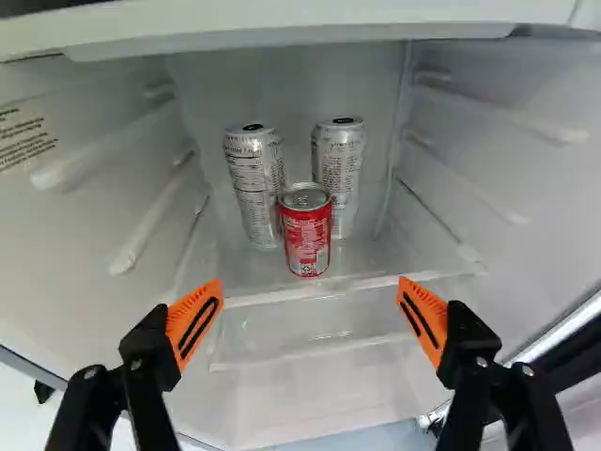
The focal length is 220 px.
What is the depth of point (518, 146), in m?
0.217
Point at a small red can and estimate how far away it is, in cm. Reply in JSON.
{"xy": [305, 206], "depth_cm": 22.2}
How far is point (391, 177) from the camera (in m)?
0.469
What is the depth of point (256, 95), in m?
0.358
